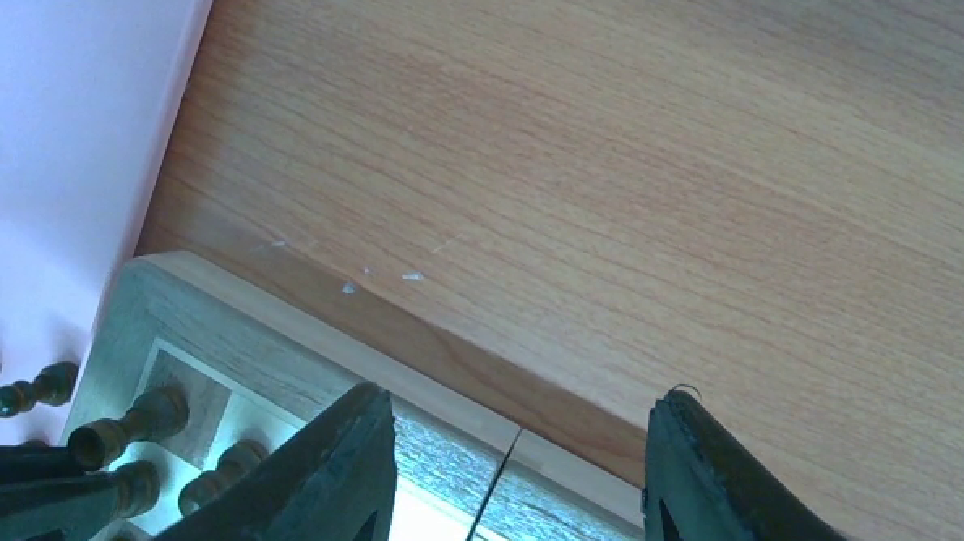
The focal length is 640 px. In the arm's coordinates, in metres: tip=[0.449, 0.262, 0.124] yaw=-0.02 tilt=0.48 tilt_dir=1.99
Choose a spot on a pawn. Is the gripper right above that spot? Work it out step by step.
Pawn: at (52, 386)
Where the gripper would land: (601, 299)
Gap right in the picture ~ -0.201 m
Gap up in the picture ~ -0.040 m
Picture right, in the arm's axes = (cos(yaw), sin(yaw)) = (cos(-0.02), sin(-0.02)) = (1.000, -0.020)
Picture up, in the arm's axes = (-sin(yaw), cos(yaw)) = (0.020, 1.000)
Move = gap right * picture right + gap up * picture up = -0.201 * (1.000, -0.020) + (-0.040) * (0.020, 1.000) = (-0.202, -0.036) m
Target = tip + move = (0.449, 0.262) + (-0.202, -0.036) = (0.247, 0.226) m
Distance to move = sqrt((-0.202)**2 + (-0.036)**2) = 0.205 m
Lined up (within 0.02 m)? 0.205 >= 0.02, so no
